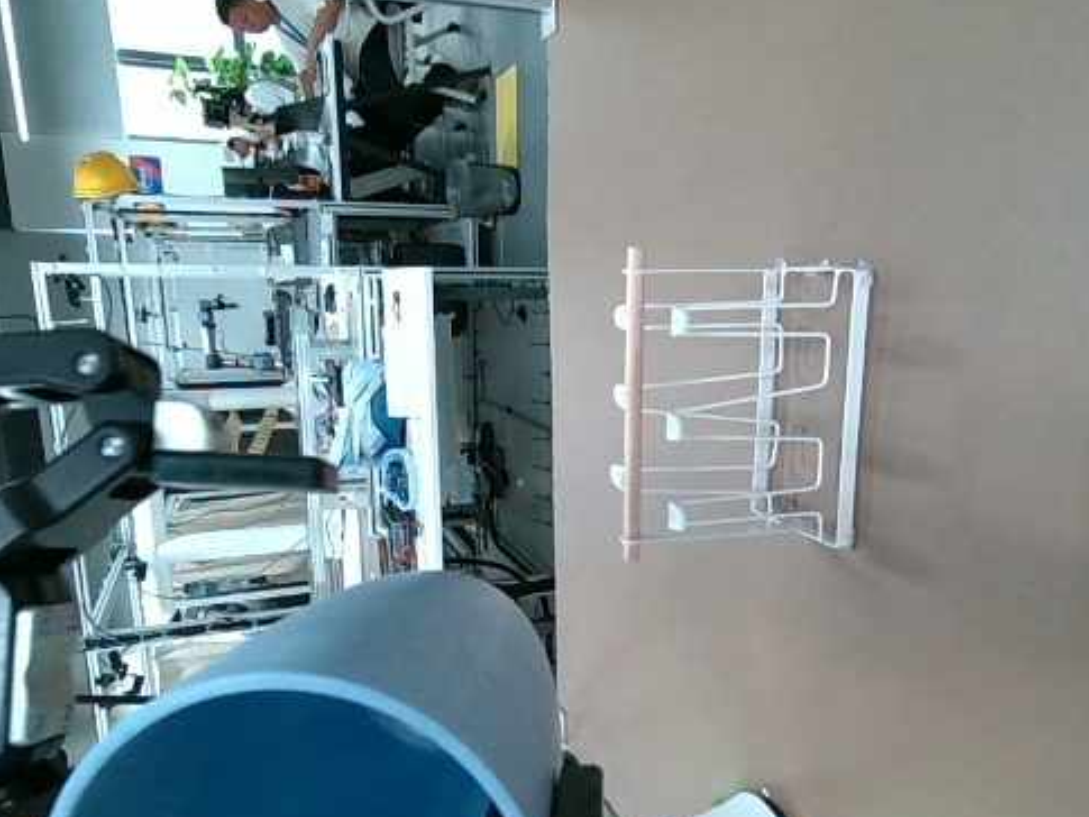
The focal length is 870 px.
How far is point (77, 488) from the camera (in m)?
0.233
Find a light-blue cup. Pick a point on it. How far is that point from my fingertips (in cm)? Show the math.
Where the fingertips would meet: at (552, 811), depth ≈ 16.4 cm
Light-blue cup: at (342, 755), depth ≈ 20.4 cm
Ahead = object depth − fingertip depth = 20.4 − 16.4 = 4.0 cm
Right of the fingertips ≈ -5.2 cm
Down from the fingertips ≈ 0.2 cm
Distance = √(ahead² + right² + down²) = √(4.0² + (-5.2)² + 0.2²) = 6.6 cm
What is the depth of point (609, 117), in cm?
111.9
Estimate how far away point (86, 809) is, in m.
0.132
